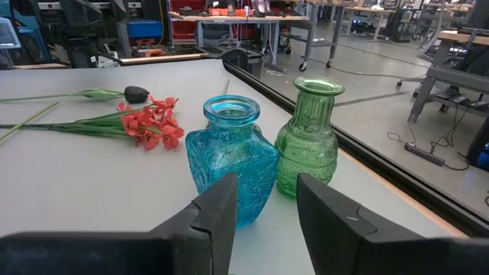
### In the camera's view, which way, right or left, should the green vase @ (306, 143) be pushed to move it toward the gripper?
left

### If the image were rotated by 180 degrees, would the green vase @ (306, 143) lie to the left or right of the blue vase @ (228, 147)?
left

